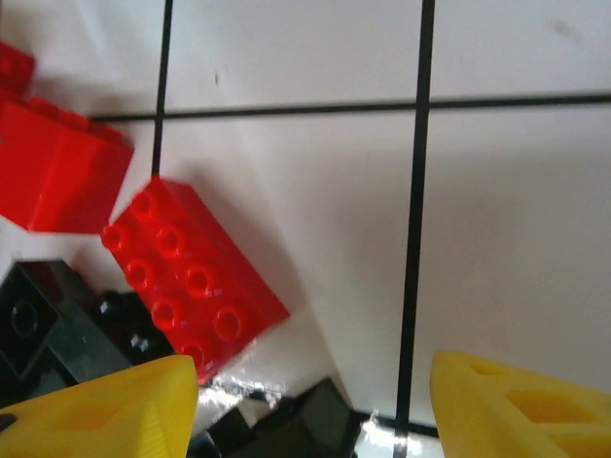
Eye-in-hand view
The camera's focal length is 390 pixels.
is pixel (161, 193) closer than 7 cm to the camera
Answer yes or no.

No.

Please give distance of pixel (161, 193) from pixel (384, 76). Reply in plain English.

The Euclidean distance from pixel (161, 193) to pixel (384, 76) measures 8.2 cm.

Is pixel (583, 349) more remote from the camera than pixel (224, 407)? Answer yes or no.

No.

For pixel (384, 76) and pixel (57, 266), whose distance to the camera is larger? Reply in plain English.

Of the two, pixel (384, 76) and pixel (57, 266), the farther is pixel (57, 266).

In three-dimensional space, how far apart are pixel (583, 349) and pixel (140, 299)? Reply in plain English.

A string stretched from pixel (583, 349) to pixel (140, 299) would measure 13.5 cm.

